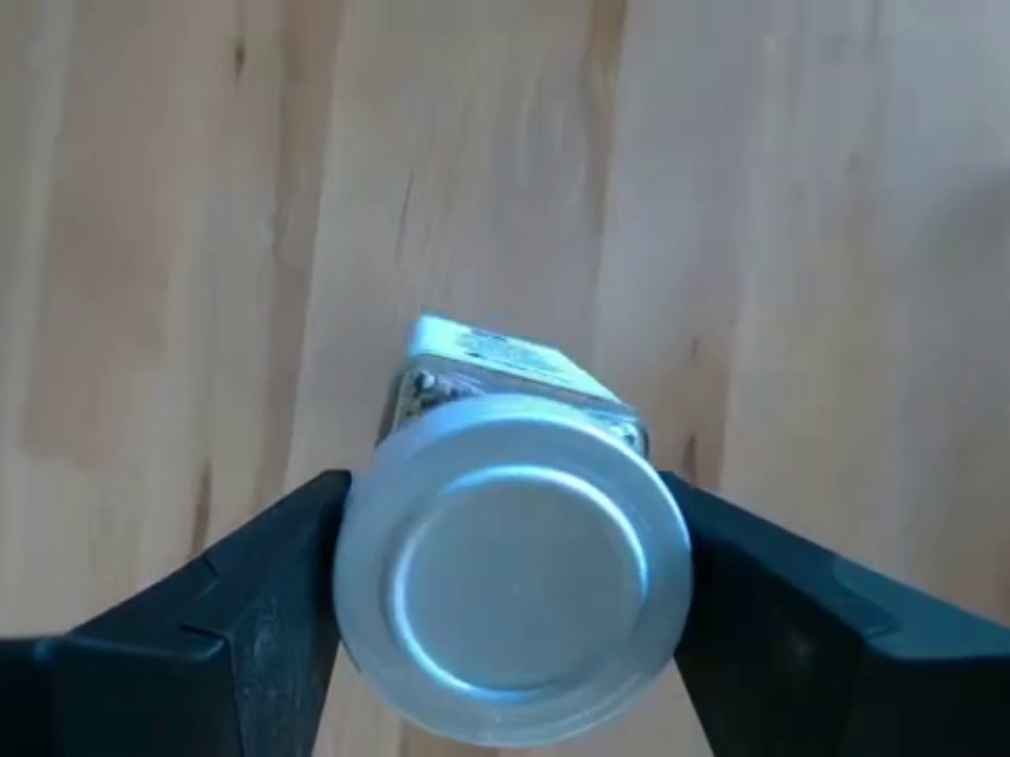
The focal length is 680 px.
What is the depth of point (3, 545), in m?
0.212
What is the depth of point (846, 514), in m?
0.203
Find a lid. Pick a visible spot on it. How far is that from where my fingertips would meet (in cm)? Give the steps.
Where the fingertips would meet: pixel (499, 495), depth ≈ 10.9 cm
Lid: pixel (512, 579), depth ≈ 8.2 cm
Forward = object depth - fingertip depth = 8.2 - 10.9 = -2.7 cm
Right of the fingertips ≈ -0.1 cm
Down from the fingertips ≈ 0.6 cm
Distance = √(forward² + right² + down²) = √((-2.7)² + (-0.1)² + 0.6²) = 2.8 cm
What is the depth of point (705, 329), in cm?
20.6
